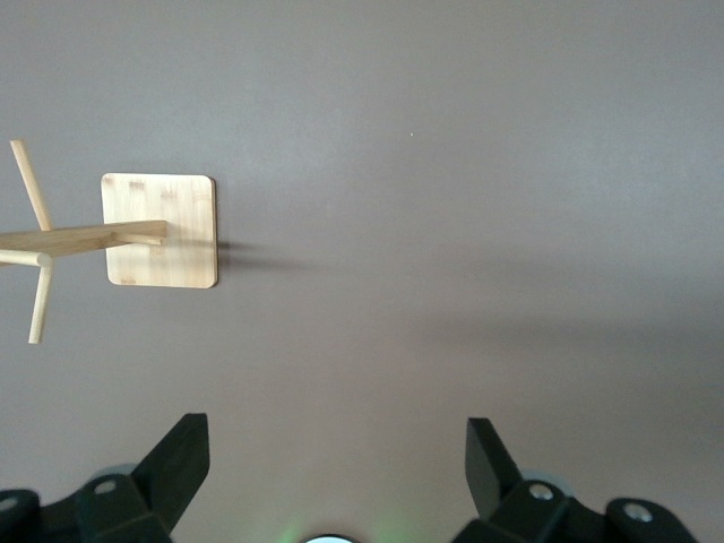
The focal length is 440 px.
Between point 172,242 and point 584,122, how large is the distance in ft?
1.944

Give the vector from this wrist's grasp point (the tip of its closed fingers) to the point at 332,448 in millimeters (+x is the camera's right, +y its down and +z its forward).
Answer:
(-42, 205, 516)

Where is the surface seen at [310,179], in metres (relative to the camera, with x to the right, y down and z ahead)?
(-0.077, -0.135, 0.612)

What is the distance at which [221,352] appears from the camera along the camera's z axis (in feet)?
2.169

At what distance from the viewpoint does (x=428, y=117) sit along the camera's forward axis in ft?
1.940

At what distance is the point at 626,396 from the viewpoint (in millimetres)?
645

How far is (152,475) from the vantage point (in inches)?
4.55

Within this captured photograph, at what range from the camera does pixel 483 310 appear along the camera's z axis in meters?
0.633

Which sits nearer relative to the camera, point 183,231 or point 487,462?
point 487,462

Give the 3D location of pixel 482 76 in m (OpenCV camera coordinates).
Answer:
(0.155, -0.266, 0.580)

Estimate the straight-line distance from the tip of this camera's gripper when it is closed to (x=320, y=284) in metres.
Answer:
0.478

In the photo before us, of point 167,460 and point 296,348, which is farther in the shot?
point 296,348

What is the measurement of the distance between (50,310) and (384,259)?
51.4 centimetres

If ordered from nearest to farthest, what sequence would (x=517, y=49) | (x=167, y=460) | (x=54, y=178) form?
(x=167, y=460) < (x=517, y=49) < (x=54, y=178)

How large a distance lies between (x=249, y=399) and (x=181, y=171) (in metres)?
0.352

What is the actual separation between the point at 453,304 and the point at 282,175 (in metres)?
0.304

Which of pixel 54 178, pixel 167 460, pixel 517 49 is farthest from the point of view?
pixel 54 178

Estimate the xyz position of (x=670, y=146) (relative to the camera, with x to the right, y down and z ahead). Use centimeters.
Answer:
(41.0, -17.5, 58.5)

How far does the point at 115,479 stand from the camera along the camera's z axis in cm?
10.9

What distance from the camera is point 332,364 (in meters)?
0.657

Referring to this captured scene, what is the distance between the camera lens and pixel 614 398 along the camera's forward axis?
64.6cm

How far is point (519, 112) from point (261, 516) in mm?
726

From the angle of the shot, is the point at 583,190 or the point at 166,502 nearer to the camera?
the point at 166,502

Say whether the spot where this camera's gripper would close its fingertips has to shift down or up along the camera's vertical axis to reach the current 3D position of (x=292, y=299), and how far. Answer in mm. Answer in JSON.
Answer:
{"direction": "up", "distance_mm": 29}

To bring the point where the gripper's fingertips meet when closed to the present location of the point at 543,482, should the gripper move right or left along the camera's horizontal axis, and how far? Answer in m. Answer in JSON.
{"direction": "right", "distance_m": 0.054}

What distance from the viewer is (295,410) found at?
67.2 cm

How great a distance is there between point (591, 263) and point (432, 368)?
27.0 cm
